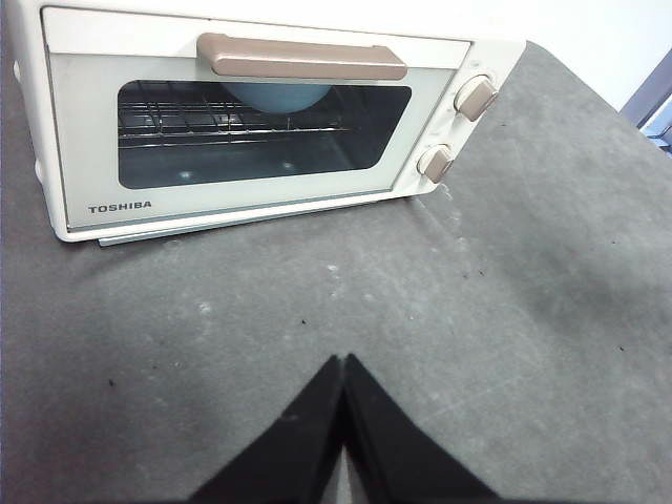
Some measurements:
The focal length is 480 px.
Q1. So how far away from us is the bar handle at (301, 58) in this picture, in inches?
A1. It's 11.1 in away.

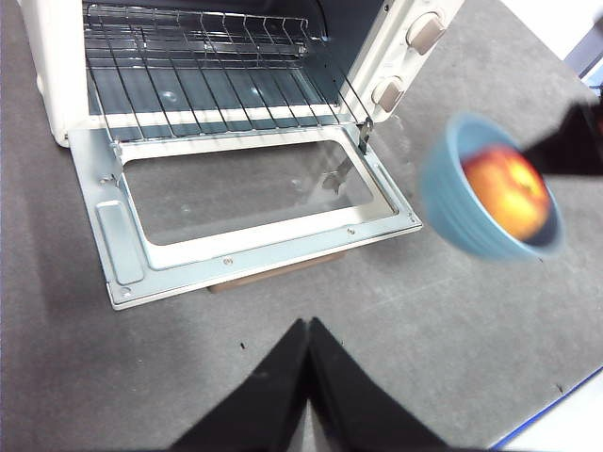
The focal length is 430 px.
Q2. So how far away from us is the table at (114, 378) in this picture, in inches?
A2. It's 11.8 in away.

